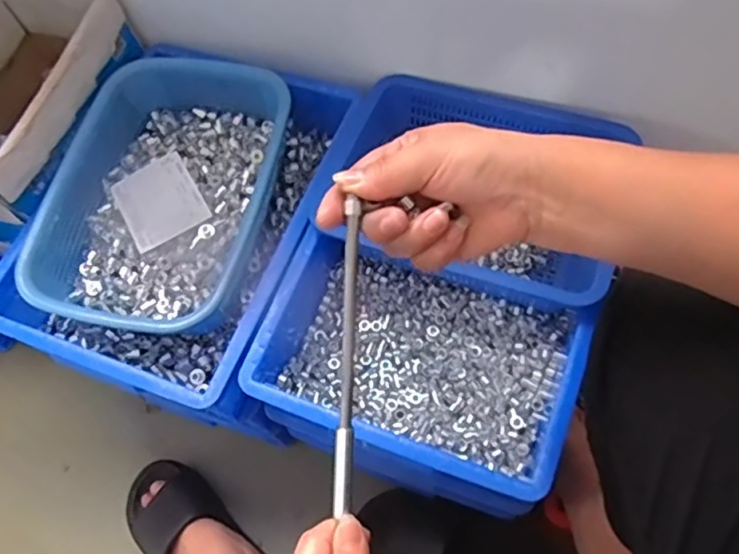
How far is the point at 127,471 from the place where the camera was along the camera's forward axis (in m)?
0.916

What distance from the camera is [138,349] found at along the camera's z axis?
0.711 m

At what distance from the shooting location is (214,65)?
0.754 meters

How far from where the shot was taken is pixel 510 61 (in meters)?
0.701

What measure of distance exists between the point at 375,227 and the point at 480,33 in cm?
41.6

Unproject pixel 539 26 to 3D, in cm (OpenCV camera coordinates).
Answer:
(17.8, -26.2, 64.7)

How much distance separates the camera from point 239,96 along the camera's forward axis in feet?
2.563

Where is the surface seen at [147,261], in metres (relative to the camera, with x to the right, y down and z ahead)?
(-0.256, -0.018, 0.713)

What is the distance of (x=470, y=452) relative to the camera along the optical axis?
0.606m

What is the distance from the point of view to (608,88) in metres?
0.677

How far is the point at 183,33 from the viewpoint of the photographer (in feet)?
2.620

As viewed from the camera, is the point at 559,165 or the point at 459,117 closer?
the point at 559,165

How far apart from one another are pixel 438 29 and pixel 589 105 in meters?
0.192

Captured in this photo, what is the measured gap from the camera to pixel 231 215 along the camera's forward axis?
71.9 cm

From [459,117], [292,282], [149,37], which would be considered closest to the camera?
[292,282]

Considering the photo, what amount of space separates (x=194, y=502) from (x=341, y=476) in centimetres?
50.5

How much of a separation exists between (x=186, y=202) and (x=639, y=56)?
514 mm

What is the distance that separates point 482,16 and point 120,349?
0.552m

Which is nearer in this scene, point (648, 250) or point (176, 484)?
point (648, 250)

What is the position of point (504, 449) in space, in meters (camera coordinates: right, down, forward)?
(0.131, 0.168, 0.602)

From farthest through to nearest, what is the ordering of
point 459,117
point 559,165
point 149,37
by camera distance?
1. point 149,37
2. point 459,117
3. point 559,165

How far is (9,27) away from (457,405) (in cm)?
77.4
